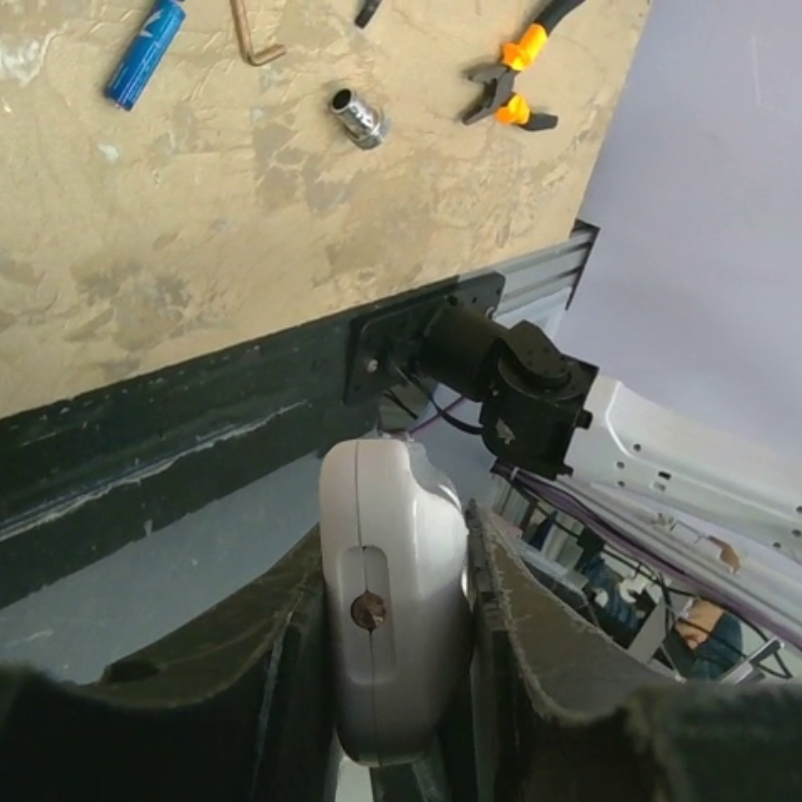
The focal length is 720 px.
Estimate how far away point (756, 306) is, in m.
0.720
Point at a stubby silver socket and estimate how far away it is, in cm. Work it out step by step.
Pixel: (365, 124)
Edges: (334, 94), (380, 140)
Size in the image = √((380 − 334)² + (140 − 94)²) = 65 px
True size ≈ 3.2 cm
Depth = focal length × true size / size in the image = 720 × 3.2 / 65 = 35.4 cm
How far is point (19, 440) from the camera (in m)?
0.309
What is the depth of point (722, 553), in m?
0.819
